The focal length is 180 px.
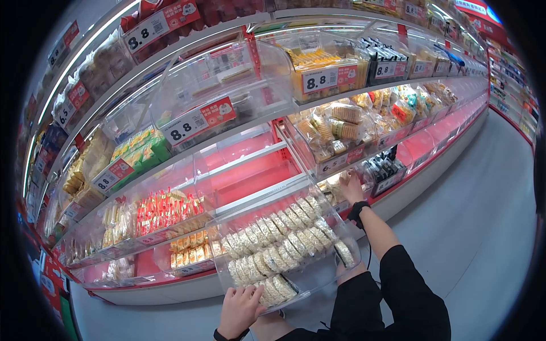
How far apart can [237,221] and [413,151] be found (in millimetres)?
961

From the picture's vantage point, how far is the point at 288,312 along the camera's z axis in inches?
27.11

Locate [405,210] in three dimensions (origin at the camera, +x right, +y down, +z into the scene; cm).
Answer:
(72.8, 21.5, 82.5)

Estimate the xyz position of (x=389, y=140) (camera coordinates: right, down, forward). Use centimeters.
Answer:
(39.6, -12.5, 54.4)

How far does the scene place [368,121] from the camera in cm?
54.7

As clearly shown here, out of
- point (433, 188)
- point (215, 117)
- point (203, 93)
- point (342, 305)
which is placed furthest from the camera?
point (433, 188)

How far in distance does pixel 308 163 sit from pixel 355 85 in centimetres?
31.6

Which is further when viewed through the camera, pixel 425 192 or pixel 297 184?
pixel 425 192

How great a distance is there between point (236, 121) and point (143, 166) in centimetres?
27.9

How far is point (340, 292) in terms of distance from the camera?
1.371 feet

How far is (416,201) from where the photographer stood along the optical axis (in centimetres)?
81.9

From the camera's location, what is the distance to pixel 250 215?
52.1 centimetres

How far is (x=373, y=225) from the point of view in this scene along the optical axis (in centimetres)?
40.6

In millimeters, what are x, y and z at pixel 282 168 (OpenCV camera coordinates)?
(7, -29, 978)

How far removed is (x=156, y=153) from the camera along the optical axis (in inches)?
13.82

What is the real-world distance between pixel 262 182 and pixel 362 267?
658mm

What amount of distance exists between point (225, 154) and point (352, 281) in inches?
43.63

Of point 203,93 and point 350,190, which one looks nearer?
point 350,190

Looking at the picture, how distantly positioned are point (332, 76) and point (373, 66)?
0.154 meters

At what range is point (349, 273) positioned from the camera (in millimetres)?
430

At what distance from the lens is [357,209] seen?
469 mm

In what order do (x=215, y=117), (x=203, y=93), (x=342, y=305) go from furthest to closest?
1. (x=203, y=93)
2. (x=342, y=305)
3. (x=215, y=117)
